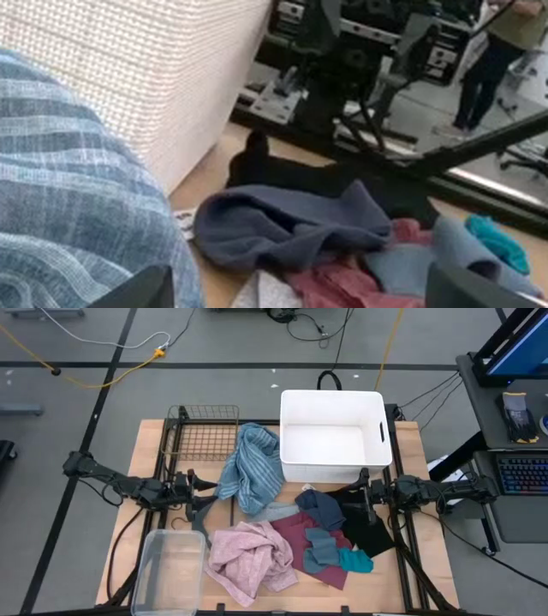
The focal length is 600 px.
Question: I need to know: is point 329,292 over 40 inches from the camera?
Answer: nope

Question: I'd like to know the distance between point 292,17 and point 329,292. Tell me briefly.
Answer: Looks like 10.8 inches.

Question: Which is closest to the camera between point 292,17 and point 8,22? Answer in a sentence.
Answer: Point 8,22 is the nearer one.

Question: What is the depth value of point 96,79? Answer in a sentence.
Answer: Point 96,79 sits about 12.8 inches away.

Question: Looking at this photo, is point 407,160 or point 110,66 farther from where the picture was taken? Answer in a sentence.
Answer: It would be point 407,160.

